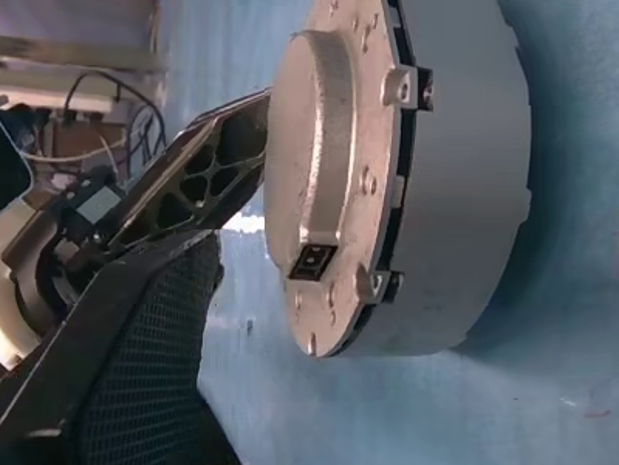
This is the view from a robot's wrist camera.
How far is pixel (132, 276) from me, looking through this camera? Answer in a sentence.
From where the picture was taken, pixel (132, 276) is about 3 in away.
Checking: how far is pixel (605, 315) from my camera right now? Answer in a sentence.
Relative to the camera, pixel (605, 315) sits at a depth of 4 in.
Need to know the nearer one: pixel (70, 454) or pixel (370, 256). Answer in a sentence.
In this photo, of pixel (70, 454) and pixel (370, 256), the one closer to the camera is pixel (70, 454).
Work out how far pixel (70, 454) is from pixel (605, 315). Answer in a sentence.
Taking depth into account, pixel (70, 454) and pixel (605, 315) are 4 in apart.
